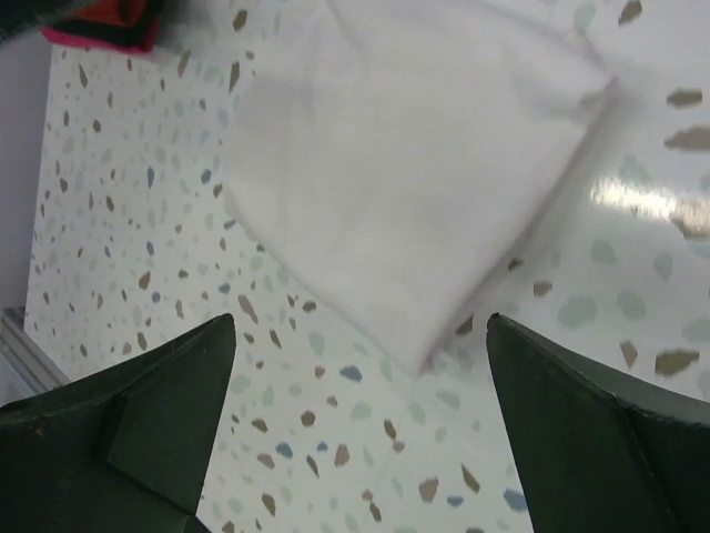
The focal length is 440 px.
Question: my fingertips and the white cloth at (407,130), less than 10 cm apart?
Answer: no

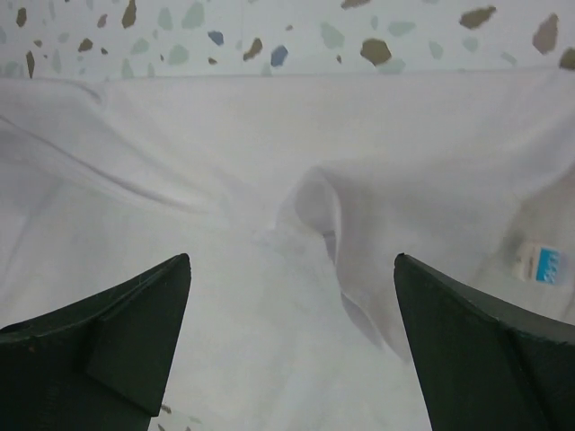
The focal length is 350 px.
Question: my fingertips and the white cloth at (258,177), less than 20 cm apart?
Answer: yes

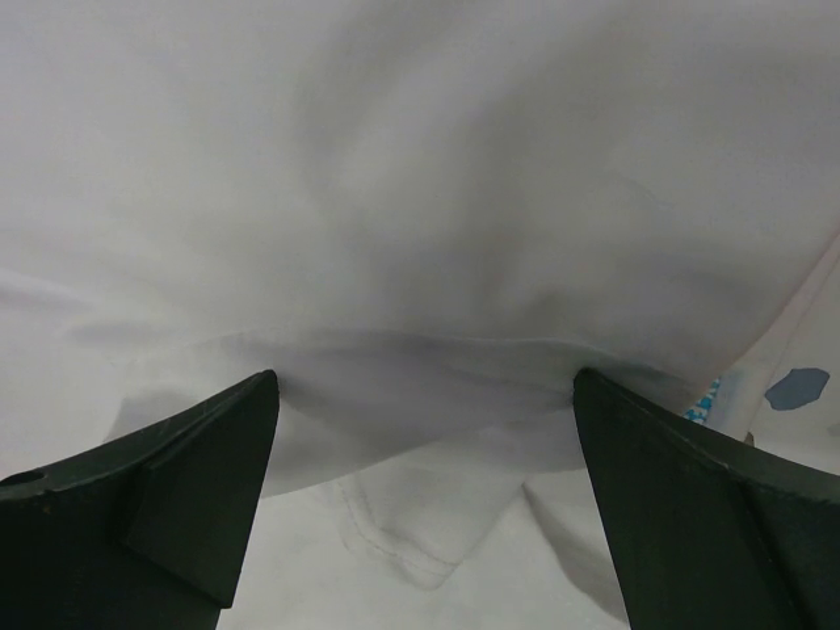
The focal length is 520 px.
Question: my fingertips and the white cloth at (424,209), less than 2 cm apart?
Answer: no

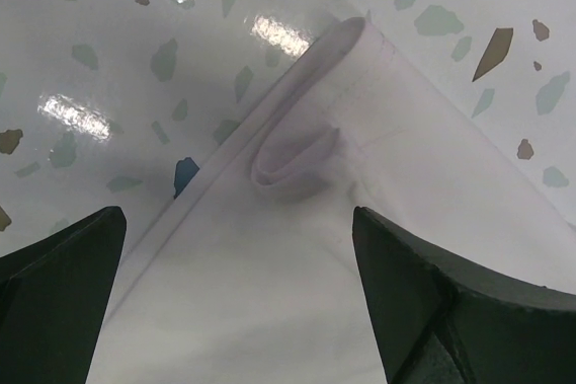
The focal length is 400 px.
Question: my fingertips and the white cloth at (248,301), less than 5 cm apart?
Answer: no

